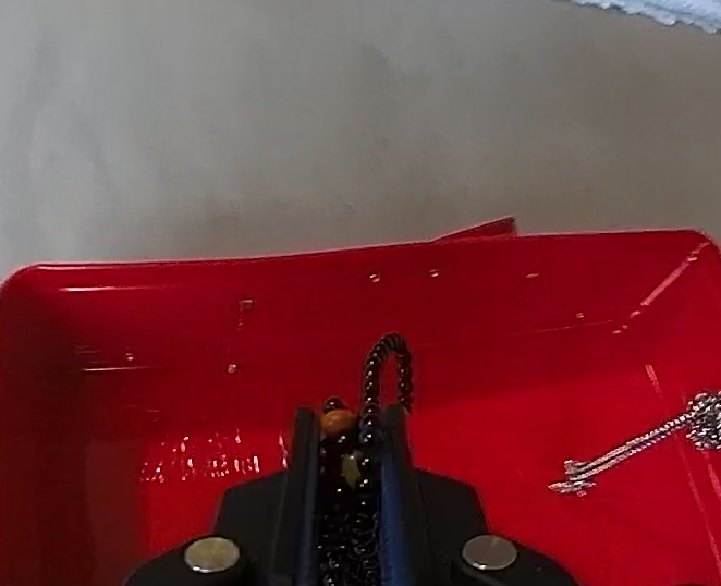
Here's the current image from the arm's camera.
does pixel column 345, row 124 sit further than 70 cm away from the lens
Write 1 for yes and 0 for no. 0
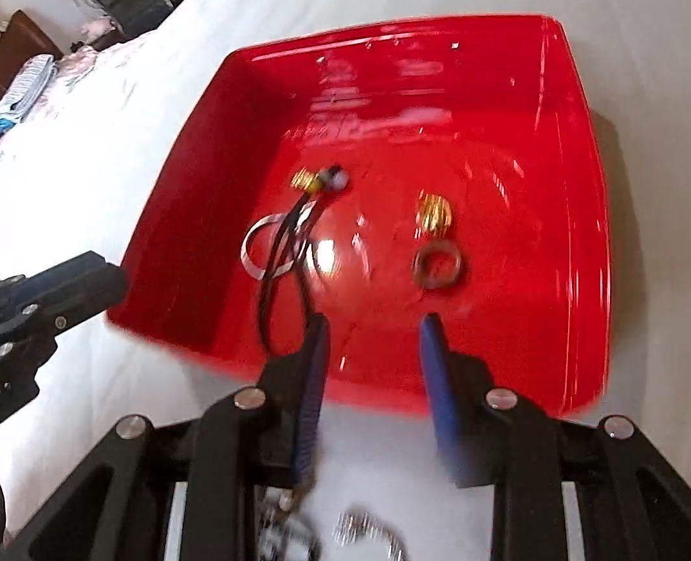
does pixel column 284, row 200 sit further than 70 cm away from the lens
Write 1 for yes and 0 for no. 0
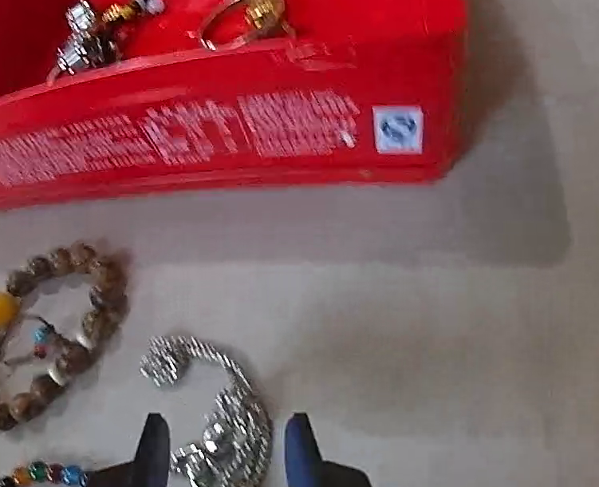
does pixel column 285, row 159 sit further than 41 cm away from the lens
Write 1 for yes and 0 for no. 0
